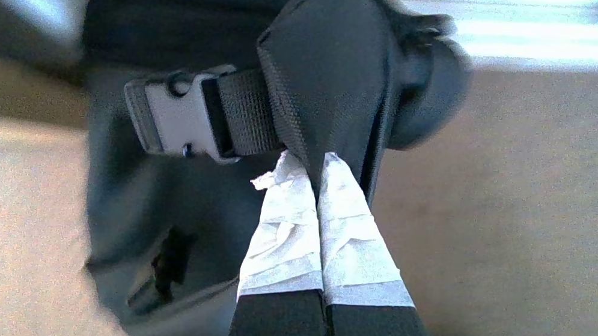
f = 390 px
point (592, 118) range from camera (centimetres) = 84.6
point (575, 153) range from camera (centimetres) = 83.6
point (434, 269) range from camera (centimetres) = 75.4
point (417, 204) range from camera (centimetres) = 74.7
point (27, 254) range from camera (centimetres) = 56.2
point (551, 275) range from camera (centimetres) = 81.7
